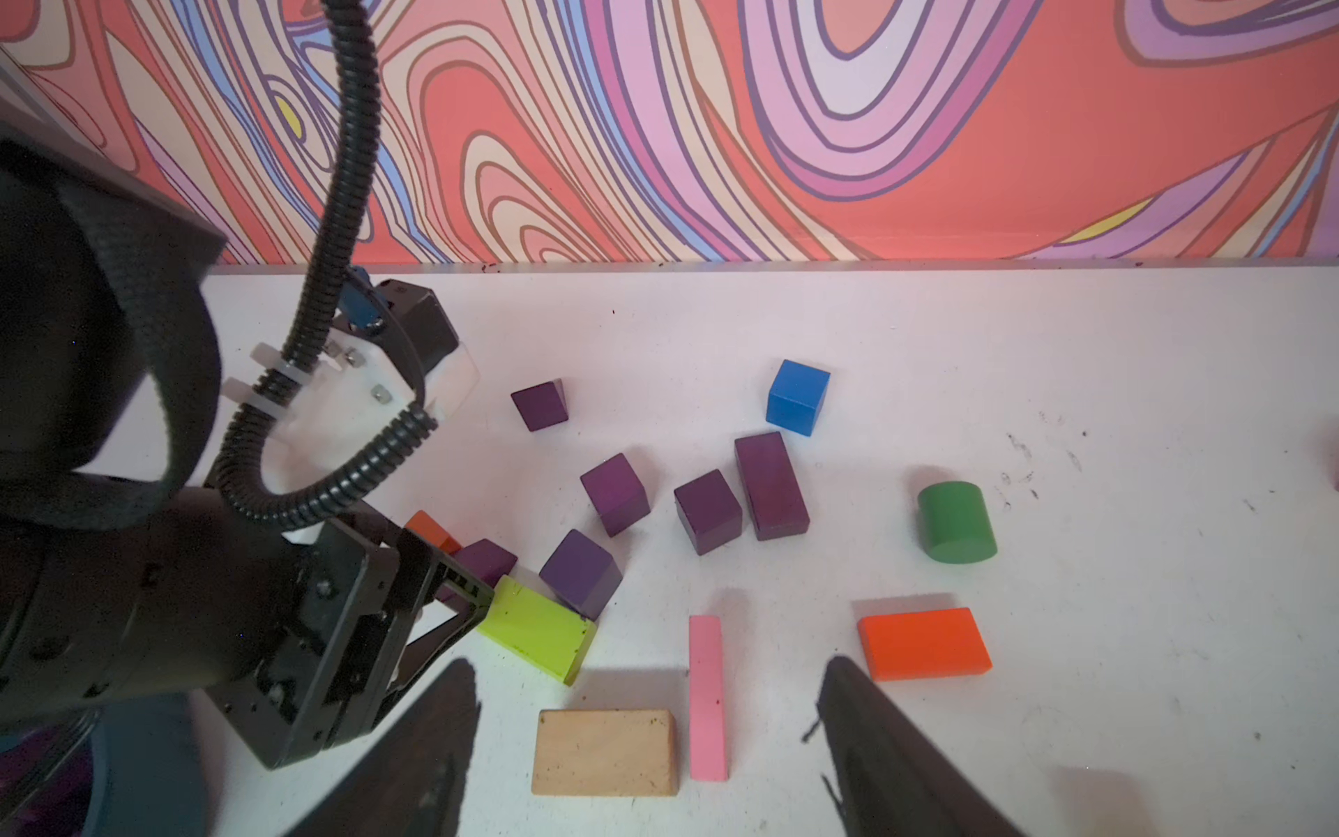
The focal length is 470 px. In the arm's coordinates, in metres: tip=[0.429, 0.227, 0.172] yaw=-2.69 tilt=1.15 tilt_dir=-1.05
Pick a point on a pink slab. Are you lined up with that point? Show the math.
Pink slab: pixel (706, 695)
Going straight down, the gripper lands at: (691, 760)
Error right in the image ≈ 0.008 m
Error up in the image ≈ 0.023 m
Image right, in the arm's axes = (cos(yaw), sin(yaw)) = (cos(-2.69), sin(-2.69)) = (-0.900, -0.436)
Image up, in the arm's axes = (-sin(yaw), cos(yaw)) = (0.436, -0.900)
Move = error right · image right + error up · image up = 0.008 · (-0.900, -0.436) + 0.023 · (0.436, -0.900) = (0.003, -0.024) m
New position = tip + move = (0.429, 0.227) + (0.003, -0.024) = (0.432, 0.203) m
Distance to move = √(0.003² + (-0.024)²) = 0.024 m
Lined up (within 0.02 m)? 0.024 ≥ 0.02, so no
